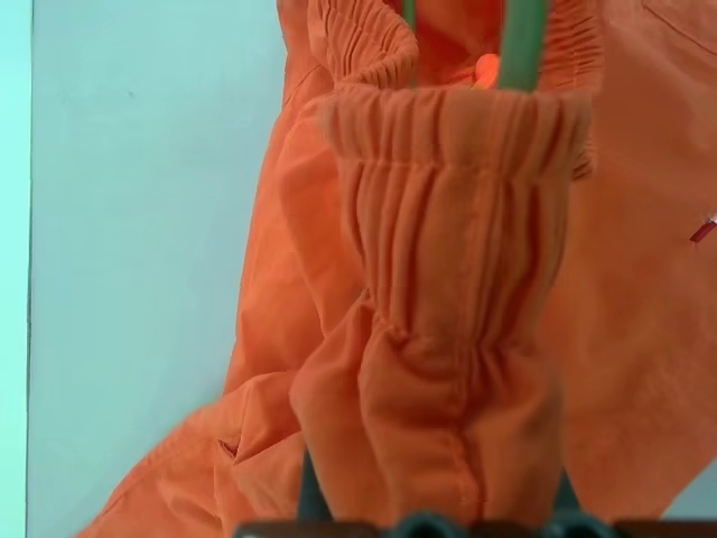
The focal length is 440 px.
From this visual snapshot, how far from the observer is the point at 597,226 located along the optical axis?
0.136m

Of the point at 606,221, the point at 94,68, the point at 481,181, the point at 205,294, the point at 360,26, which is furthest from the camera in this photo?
the point at 94,68

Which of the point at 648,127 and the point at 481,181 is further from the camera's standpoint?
the point at 648,127

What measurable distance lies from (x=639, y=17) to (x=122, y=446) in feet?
0.976

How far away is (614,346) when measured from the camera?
134 mm

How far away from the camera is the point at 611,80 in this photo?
0.472 feet

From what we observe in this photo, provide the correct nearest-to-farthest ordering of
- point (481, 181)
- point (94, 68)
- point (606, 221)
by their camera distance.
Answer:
1. point (481, 181)
2. point (606, 221)
3. point (94, 68)

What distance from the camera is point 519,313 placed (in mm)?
78

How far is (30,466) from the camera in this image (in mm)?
242

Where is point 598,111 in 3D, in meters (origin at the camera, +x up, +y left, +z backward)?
(0.053, -0.080, -0.142)

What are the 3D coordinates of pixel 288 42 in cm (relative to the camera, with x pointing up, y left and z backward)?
(7.8, 2.2, -14.7)

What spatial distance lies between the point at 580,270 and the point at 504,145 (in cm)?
8.0

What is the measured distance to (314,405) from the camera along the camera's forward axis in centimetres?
8.0

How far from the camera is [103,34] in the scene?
12.86 inches

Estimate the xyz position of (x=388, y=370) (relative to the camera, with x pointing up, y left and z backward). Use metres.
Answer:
(-0.016, -0.006, -0.074)

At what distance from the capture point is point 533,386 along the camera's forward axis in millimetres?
73

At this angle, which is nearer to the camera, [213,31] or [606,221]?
[606,221]

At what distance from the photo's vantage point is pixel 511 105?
6.7 centimetres

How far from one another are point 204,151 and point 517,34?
21.8cm

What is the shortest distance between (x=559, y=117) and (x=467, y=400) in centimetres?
4.9

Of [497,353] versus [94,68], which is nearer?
[497,353]

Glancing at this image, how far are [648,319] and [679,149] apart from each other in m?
0.058
